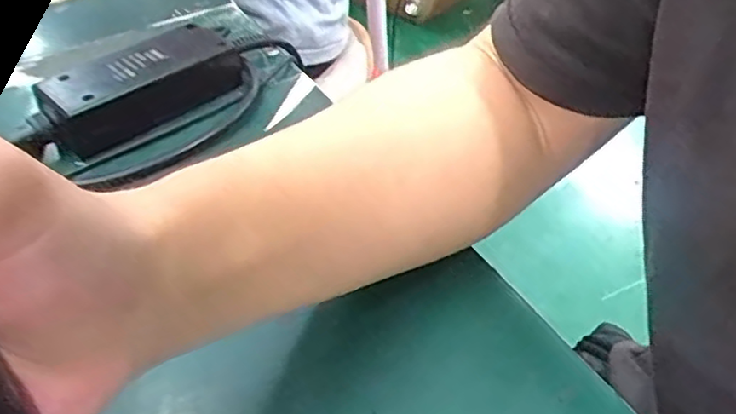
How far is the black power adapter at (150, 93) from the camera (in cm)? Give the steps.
Edges: (52, 135), (239, 54)
Real size ≈ 12.6 cm
Size in pixels = √((239 - 52)² + (135 - 54)²) = 204 px
Focal length ≈ 670 px
Depth = focal length × real size / size in pixels = 670 × 12.6 / 204 = 41.4 cm
